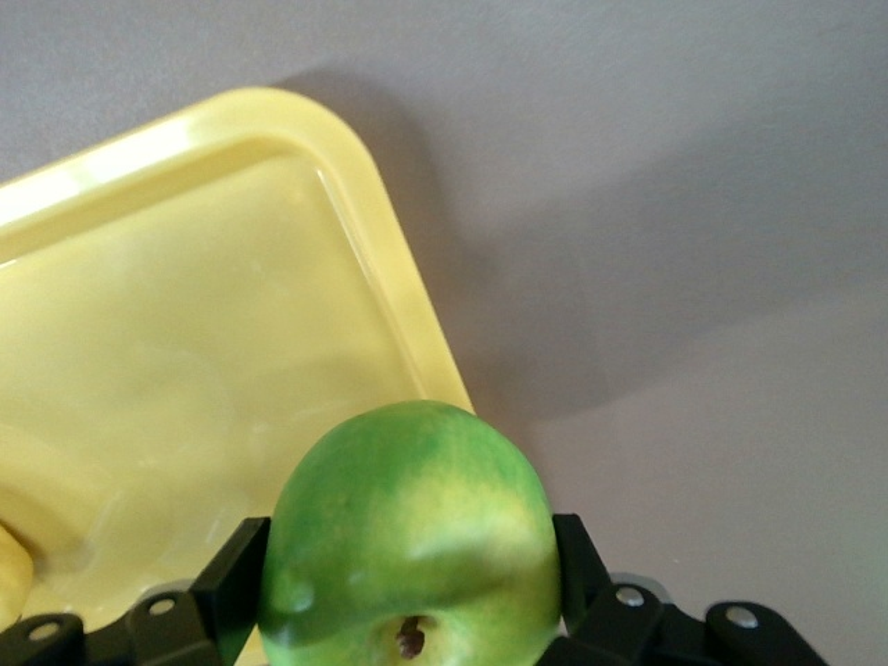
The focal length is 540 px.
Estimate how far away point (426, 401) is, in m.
0.162
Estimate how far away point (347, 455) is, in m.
0.135
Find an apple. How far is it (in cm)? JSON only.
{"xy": [411, 545], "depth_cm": 11.8}
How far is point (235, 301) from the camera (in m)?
0.225
